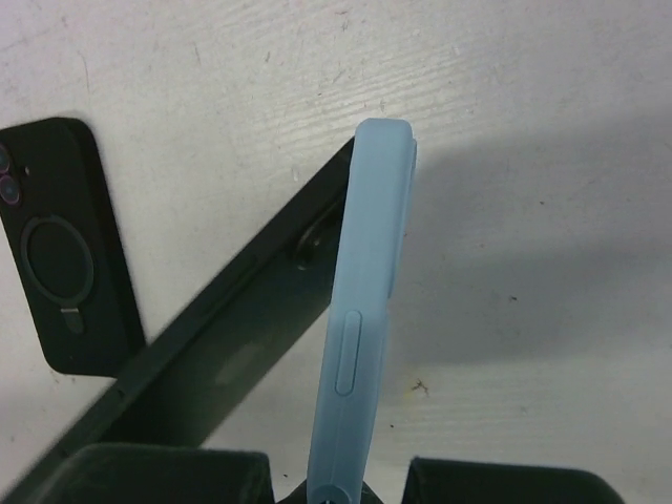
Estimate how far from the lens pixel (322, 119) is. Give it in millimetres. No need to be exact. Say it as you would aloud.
one hundred sixty-six millimetres
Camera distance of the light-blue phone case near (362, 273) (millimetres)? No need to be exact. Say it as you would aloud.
seventy-six millimetres
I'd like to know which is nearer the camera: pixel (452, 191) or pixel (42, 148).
pixel (452, 191)
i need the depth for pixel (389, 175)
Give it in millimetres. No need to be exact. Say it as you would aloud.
seventy-eight millimetres
